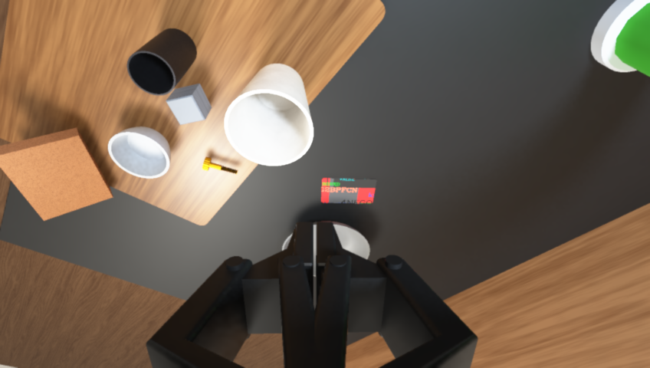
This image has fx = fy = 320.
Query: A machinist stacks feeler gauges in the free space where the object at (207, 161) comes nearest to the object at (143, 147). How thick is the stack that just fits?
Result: 0.04m.
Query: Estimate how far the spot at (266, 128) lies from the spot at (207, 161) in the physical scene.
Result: 0.12m.
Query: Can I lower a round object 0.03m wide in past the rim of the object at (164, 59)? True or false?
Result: True.
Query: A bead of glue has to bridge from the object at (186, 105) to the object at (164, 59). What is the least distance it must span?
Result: 0.02m.
